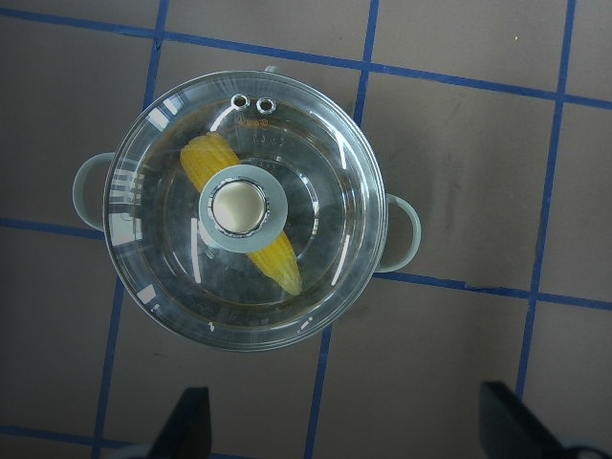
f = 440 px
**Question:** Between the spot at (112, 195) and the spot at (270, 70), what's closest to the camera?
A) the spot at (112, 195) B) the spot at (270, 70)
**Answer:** A)

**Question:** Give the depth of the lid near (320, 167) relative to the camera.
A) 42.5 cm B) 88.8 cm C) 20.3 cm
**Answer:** A)

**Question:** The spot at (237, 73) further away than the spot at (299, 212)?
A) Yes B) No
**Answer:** B)

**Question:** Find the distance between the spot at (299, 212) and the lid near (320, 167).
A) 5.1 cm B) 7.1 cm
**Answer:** A)

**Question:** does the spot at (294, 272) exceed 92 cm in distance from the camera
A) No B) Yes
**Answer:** A)

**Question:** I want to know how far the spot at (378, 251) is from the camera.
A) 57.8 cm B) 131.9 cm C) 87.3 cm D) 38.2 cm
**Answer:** D)

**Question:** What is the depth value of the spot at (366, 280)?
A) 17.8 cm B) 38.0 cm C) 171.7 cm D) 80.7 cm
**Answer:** B)

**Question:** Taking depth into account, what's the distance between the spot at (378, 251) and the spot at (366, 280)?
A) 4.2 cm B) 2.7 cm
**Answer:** B)

